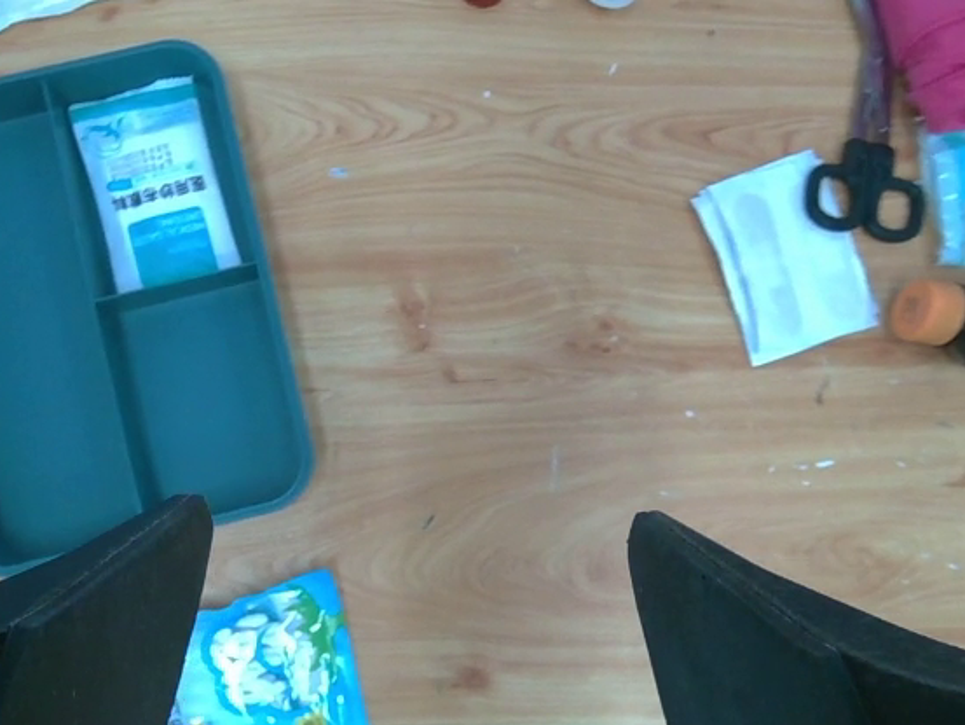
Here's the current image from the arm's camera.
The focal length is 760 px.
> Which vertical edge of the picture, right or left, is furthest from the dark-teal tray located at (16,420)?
right
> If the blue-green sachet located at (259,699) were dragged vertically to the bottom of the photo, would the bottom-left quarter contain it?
yes
